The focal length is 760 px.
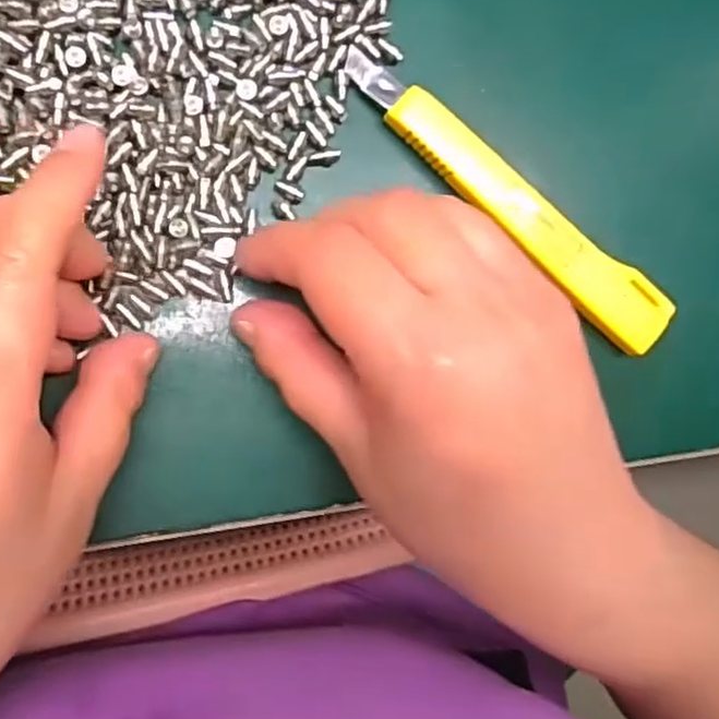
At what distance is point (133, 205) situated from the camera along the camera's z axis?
0.223 m

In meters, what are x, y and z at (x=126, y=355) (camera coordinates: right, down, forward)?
(-0.067, -0.001, 0.213)

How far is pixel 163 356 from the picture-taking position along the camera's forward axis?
23.1 cm

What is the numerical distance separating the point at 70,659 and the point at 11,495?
0.126 meters

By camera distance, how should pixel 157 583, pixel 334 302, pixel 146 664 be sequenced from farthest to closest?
1. pixel 157 583
2. pixel 146 664
3. pixel 334 302

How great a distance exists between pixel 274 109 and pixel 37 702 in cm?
20.3

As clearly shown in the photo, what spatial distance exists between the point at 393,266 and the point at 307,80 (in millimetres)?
85

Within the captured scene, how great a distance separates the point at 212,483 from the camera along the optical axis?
0.237 metres

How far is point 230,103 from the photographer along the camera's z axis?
0.233 m

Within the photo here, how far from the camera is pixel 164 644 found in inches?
11.18

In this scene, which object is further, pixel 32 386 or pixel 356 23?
pixel 356 23

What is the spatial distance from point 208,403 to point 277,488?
0.112 feet

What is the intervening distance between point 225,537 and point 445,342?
26.4 centimetres

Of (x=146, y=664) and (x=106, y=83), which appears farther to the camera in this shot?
(x=146, y=664)

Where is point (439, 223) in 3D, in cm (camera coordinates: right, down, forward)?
(2.1, -3.7, 20.4)

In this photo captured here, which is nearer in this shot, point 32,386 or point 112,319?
point 32,386

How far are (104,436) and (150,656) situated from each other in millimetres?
112

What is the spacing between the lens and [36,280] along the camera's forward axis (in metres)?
0.164

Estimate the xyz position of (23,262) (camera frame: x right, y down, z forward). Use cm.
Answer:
(-7.5, -2.2, 16.2)

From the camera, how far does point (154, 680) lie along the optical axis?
10.25 inches

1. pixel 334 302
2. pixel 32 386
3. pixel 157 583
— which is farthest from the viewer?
pixel 157 583

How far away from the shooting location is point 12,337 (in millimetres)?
161

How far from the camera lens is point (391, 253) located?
0.637ft
